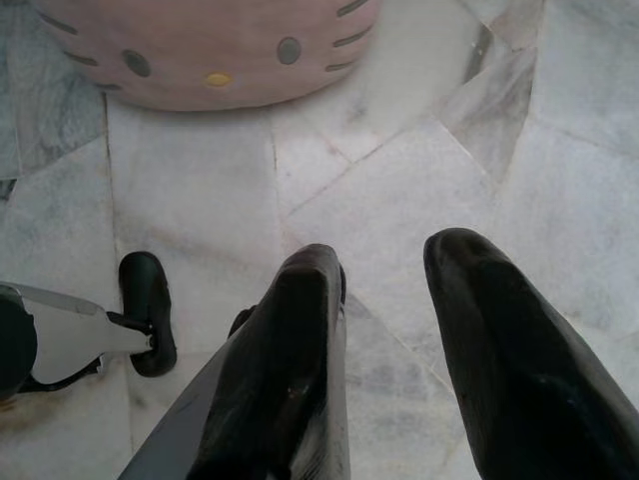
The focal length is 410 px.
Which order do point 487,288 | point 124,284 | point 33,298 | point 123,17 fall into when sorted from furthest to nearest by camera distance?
point 124,284 > point 123,17 > point 33,298 > point 487,288

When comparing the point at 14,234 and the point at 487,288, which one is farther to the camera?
the point at 14,234

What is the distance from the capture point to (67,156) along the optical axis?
63.9 centimetres

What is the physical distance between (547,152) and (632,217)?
0.580 ft

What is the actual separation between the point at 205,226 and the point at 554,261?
56.7 cm

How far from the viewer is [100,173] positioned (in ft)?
2.10

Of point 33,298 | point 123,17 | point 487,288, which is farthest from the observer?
point 123,17

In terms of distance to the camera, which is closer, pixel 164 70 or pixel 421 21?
pixel 164 70

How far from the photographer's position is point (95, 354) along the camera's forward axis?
0.44 metres

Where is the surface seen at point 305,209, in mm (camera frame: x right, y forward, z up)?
(-21, 644, 38)

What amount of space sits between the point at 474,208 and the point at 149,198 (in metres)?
0.52

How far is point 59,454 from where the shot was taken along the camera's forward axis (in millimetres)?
633

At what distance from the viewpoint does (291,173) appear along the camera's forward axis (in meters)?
0.64

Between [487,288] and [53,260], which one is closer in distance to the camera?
[487,288]

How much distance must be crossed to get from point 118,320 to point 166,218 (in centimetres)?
19.1

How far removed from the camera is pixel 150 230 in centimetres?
64.1

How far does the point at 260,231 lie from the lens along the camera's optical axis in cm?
64.2

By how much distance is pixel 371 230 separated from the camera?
0.64 meters

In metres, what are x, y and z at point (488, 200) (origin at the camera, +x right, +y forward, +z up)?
(0.274, 0.649, 0.052)

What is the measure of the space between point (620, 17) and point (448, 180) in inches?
15.19

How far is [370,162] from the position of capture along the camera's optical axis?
645 millimetres

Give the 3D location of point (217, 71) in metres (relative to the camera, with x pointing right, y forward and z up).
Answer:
(-0.127, 0.508, 0.203)

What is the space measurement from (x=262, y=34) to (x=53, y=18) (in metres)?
0.23
